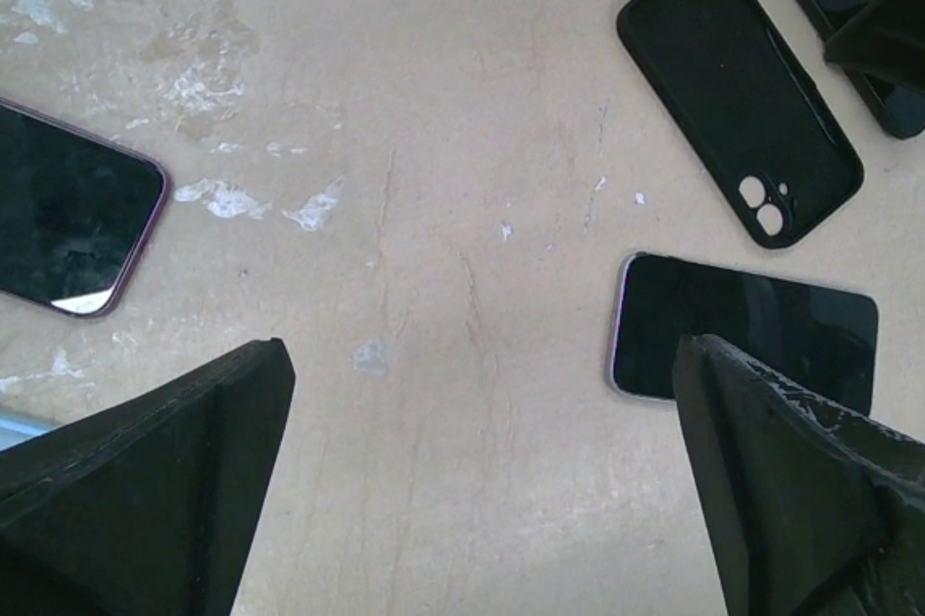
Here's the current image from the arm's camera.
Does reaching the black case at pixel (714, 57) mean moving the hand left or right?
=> right
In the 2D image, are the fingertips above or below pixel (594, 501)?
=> above
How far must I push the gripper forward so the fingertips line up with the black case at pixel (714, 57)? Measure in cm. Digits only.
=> 23.2
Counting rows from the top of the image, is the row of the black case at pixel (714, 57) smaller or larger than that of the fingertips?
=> smaller
